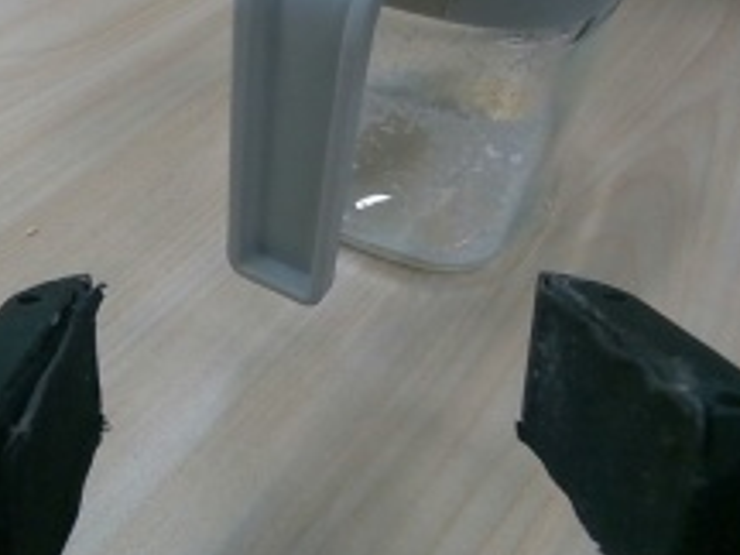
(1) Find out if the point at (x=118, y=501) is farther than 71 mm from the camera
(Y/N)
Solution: Y
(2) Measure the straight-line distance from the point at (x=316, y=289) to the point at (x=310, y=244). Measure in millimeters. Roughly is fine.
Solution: approximately 9 mm
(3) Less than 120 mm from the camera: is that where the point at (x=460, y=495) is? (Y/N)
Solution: N
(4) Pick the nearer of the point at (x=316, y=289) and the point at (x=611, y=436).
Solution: the point at (x=611, y=436)
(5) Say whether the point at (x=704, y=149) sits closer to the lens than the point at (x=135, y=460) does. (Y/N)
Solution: N
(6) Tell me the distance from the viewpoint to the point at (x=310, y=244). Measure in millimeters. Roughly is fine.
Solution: approximately 143 mm
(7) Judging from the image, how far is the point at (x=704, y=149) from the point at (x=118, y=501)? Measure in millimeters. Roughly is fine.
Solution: approximately 194 mm
